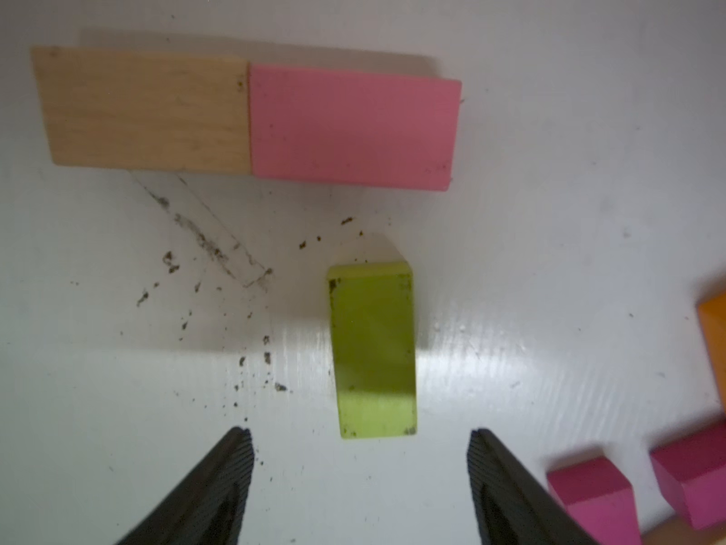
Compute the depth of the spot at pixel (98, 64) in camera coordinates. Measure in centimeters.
About 8.3 cm.
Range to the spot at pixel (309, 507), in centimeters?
About 14.1 cm.
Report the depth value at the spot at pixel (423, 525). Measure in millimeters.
About 145 mm.
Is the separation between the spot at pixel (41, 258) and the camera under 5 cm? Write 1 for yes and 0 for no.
0
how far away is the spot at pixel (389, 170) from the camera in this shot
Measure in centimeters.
About 9.0 cm.
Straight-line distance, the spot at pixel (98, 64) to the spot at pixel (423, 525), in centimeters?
About 20.4 cm.
